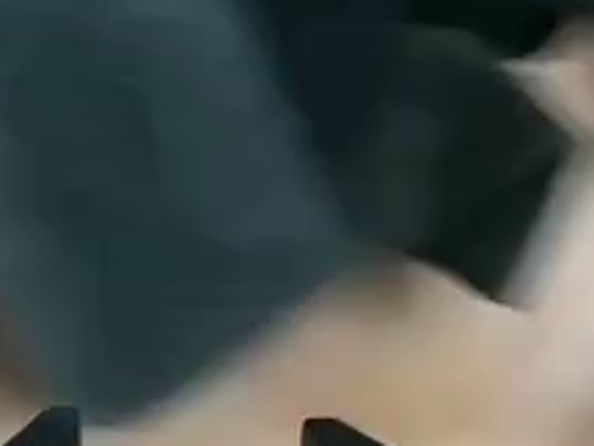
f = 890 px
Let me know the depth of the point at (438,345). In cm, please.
38.8 centimetres
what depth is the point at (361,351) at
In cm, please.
34.0 centimetres
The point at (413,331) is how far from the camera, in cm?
37.3 centimetres
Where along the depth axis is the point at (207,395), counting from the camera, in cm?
26.8 centimetres
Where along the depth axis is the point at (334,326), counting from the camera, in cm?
32.5 centimetres
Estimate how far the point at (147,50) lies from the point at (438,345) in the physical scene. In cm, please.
24.5 centimetres
